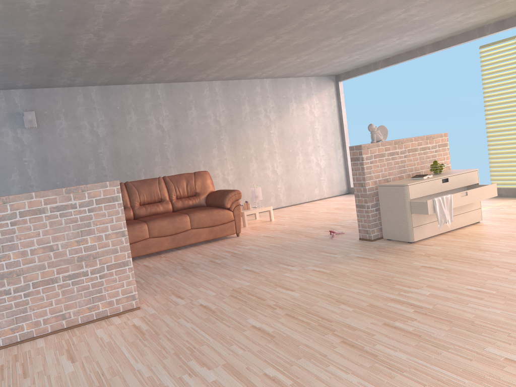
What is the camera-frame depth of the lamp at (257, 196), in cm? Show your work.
Edge pixels: (255, 185), (258, 207)
Actual span parallel to the image plane ≈ 36.3 cm
Span in pixels = √((258 - 255)² + (207 - 185)²) = 22 px
Focal length ≈ 450 px
Depth = focal length · actual span / span in pixels = 450 · 36.3 / 22 = 742.5 cm
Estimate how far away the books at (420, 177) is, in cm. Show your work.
Edge pixels: (411, 177), (432, 176)
Actual span parallel to the image plane ≈ 23.0 cm
Span in pixels = √((432 - 411)² + (177 - 176)²) = 21 px
Depth = focal length · actual span / span in pixels = 450 · 23.0 / 21 = 492.9 cm
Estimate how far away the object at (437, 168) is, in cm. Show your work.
Edge pixels: (429, 167), (444, 167)
Actual span parallel to the image plane ≈ 17.1 cm
Span in pixels = 444 - 429 = 15 px
Depth = focal length · actual span / span in pixels = 450 · 17.1 / 15 = 513.0 cm
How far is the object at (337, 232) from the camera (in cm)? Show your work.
Edge pixels: (329, 229), (344, 233)
Actual span parallel to the image plane ≈ 19.1 cm
Span in pixels = √((344 - 329)² + (233 - 229)²) = 16 px
Depth = focal length · actual span / span in pixels = 450 · 19.1 / 16 = 537.2 cm
